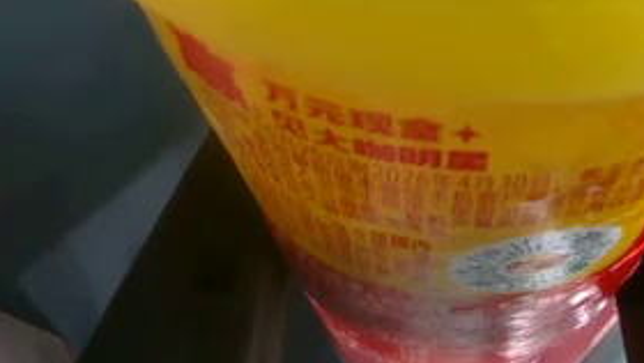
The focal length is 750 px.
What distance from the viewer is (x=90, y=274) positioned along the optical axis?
0.951 ft

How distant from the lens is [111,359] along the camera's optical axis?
2.87 inches

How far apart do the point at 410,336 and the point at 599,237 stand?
0.128 ft

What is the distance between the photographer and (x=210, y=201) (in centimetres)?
9.2

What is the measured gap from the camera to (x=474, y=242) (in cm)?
6.1

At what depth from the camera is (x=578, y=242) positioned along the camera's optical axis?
6.3 cm

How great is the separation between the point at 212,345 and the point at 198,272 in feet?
0.034

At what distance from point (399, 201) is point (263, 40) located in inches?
0.84

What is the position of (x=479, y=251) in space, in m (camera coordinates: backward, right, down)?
(-0.063, 0.013, 0.006)

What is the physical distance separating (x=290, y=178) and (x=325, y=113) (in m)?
0.016

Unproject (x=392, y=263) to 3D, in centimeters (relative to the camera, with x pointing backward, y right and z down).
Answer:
(-6.9, 0.6, 0.7)

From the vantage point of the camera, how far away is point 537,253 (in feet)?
0.209

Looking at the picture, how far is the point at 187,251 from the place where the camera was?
0.277 ft

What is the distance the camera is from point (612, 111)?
42 millimetres

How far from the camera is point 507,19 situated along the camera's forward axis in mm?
33

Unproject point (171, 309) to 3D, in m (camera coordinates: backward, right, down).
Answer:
(-0.077, -0.014, 0.012)

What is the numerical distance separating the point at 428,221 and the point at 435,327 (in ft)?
0.113
